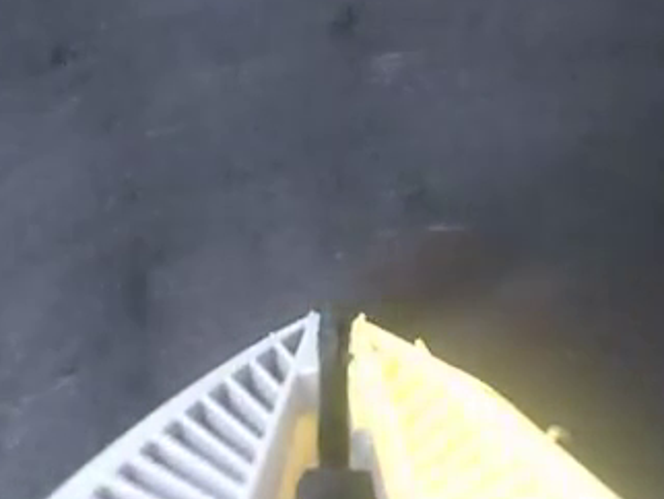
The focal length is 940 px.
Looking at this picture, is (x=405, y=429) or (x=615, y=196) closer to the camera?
(x=405, y=429)

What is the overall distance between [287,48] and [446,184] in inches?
1.24

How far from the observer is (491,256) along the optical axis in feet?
0.44

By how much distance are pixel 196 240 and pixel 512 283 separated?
4.7cm

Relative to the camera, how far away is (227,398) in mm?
110

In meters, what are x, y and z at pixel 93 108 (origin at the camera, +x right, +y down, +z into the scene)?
(-0.036, -0.021, 0.144)

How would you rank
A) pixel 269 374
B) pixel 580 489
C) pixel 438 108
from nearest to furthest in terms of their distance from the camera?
pixel 580 489
pixel 269 374
pixel 438 108

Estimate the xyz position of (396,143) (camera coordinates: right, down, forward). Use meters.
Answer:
(0.010, -0.016, 0.137)

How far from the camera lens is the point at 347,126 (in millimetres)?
139

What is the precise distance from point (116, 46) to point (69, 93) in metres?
0.01

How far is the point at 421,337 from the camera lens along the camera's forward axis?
5.37 inches

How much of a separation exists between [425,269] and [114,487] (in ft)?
0.19

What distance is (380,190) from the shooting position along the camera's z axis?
138 mm

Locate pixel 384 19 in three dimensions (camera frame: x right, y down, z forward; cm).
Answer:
(0.8, -3.4, 13.8)

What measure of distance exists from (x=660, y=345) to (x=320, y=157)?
0.06 meters

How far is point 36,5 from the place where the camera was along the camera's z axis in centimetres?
14.6

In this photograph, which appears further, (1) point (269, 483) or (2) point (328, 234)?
(2) point (328, 234)

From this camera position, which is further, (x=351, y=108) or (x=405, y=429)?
(x=351, y=108)

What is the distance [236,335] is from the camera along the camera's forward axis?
0.14 m

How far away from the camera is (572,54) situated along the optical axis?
0.13 m

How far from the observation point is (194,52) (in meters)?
0.14

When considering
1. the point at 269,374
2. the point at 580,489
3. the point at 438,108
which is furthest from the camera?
the point at 438,108

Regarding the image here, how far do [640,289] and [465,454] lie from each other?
47 mm
